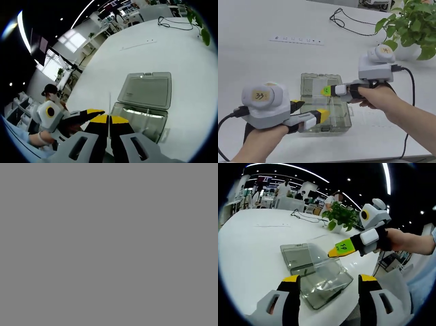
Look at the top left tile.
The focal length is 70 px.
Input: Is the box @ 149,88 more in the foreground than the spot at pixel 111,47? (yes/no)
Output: yes
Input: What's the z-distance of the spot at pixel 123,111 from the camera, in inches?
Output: The camera is 9.2 inches from the spot at pixel 123,111.
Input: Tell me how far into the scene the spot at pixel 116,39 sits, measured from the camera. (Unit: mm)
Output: Depth: 688 millimeters.
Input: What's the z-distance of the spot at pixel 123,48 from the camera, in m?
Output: Maybe 0.471 meters.
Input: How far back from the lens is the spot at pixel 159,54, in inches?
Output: It's 9.9 inches away.
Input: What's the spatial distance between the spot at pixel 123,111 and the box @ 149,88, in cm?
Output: Looks like 11.3 centimeters.
